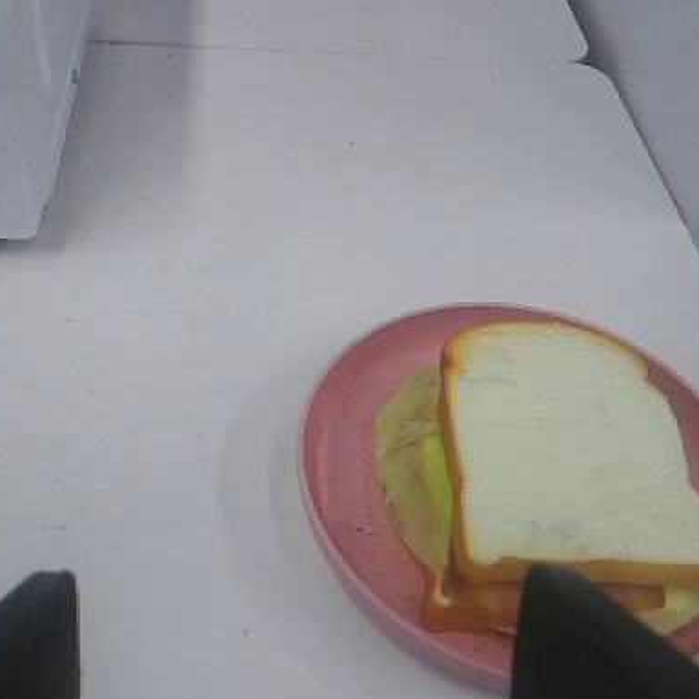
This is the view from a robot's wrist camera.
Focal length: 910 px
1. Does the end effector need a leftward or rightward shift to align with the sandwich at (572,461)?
right
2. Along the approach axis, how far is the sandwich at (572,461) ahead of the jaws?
24.5 centimeters
